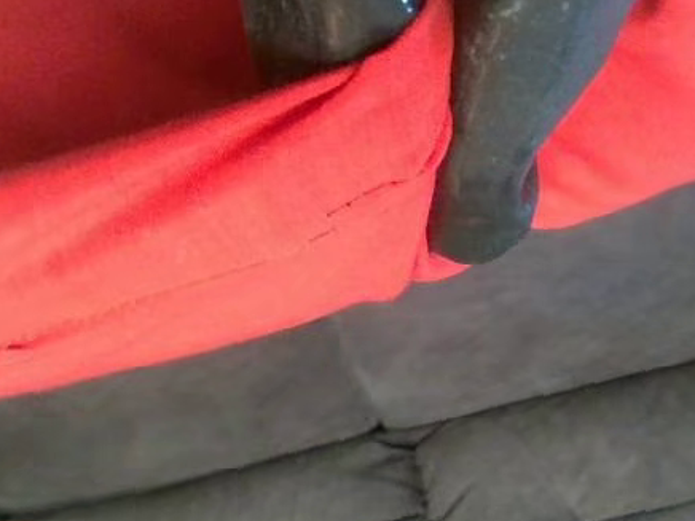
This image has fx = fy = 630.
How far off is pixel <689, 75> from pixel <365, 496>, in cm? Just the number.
67
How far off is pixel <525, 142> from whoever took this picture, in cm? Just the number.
6
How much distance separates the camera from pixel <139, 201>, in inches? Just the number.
2
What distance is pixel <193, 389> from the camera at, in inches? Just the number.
23
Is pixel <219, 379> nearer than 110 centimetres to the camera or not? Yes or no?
yes
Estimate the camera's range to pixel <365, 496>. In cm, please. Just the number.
70
